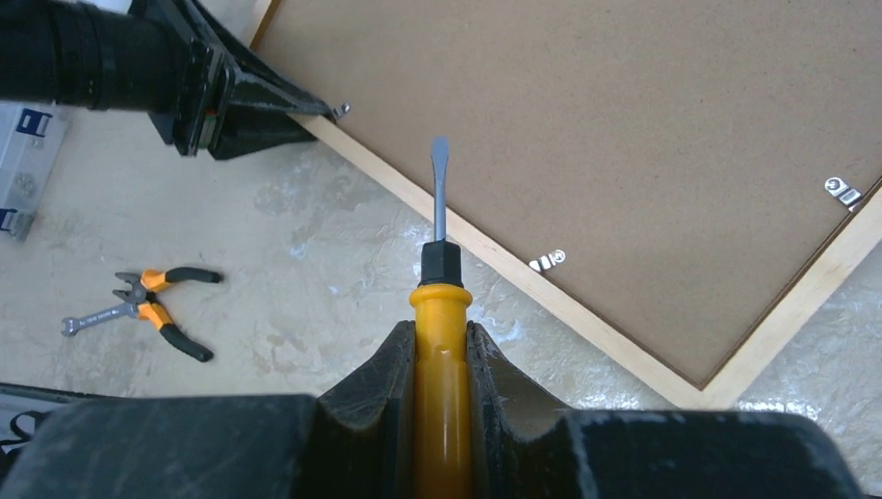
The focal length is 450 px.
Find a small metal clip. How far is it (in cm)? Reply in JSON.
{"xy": [837, 187], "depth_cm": 22.6}
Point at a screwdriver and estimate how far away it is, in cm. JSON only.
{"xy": [439, 296], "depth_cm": 13.0}
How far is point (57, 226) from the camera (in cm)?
50.0
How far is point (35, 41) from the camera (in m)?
0.22
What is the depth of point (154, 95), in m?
0.27
